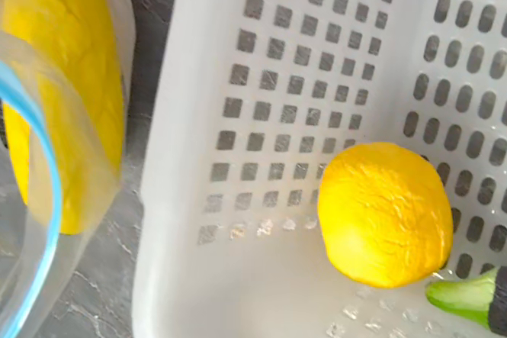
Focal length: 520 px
**The round yellow toy fruit near [383, 198] — how wide is it in reality? A rough figure will do.**
Approximately 48 millimetres.

**the food near [58, 14] or the round yellow toy fruit near [383, 198] nearer to camera**
The round yellow toy fruit is the nearer one.

